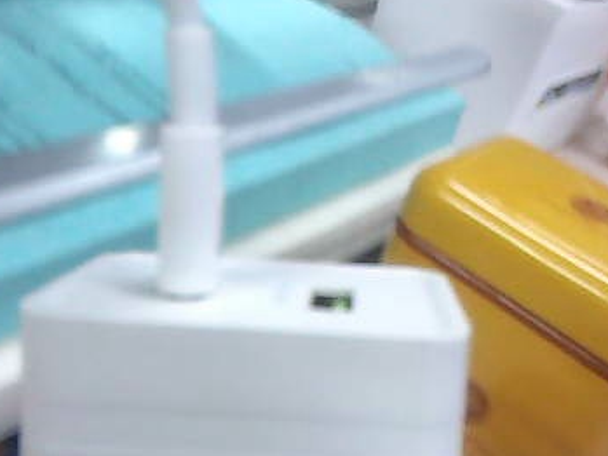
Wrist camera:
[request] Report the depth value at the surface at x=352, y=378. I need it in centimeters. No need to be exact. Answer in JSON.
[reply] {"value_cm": 7}
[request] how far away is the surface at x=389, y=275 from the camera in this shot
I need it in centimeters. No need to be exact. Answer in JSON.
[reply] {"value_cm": 9}
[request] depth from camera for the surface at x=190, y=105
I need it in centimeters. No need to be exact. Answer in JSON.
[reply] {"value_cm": 8}
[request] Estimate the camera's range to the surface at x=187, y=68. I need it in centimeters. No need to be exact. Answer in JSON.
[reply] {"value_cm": 8}
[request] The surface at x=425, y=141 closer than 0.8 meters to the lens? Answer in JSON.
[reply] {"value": true}
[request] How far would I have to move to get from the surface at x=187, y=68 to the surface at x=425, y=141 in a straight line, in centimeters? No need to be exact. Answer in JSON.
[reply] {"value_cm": 27}
